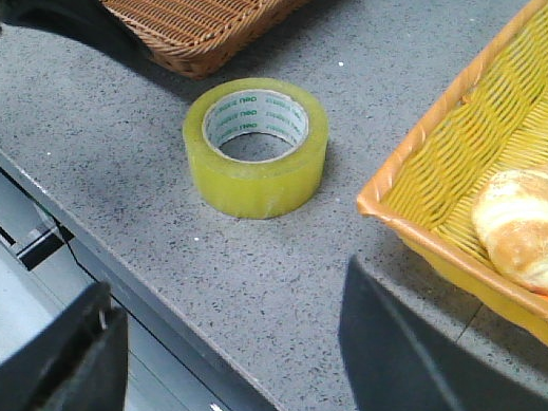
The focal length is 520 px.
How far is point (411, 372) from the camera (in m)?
0.08
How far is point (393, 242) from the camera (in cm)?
37.3
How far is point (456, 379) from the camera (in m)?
0.07
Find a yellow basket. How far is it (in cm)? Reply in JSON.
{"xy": [493, 123], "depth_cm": 40.8}
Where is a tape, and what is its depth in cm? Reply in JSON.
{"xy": [268, 188], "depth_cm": 36.8}
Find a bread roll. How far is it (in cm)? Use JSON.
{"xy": [516, 207], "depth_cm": 31.7}
